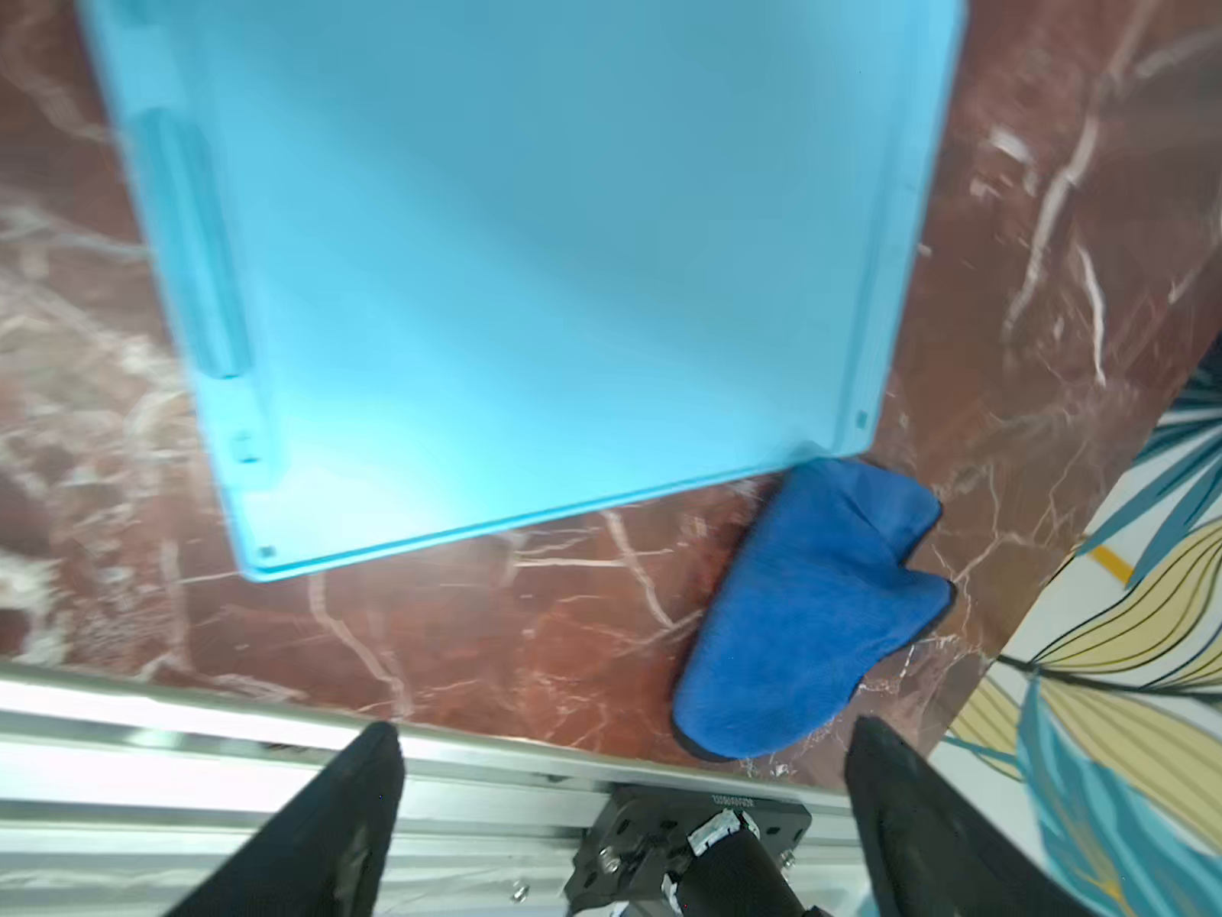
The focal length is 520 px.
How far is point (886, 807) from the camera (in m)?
0.083
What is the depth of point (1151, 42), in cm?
28.7
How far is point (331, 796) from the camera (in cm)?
7.4
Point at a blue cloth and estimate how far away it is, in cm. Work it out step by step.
Location: (821, 603)
Edge pixels: (724, 756), (908, 478)
Apparent size = √((908 - 724)² + (756 - 478)²) = 333 px
Actual size ≈ 18.1 cm
Distance from the camera = focal length × actual size / apparent size = 520 × 18.1 / 333 = 28.3 cm
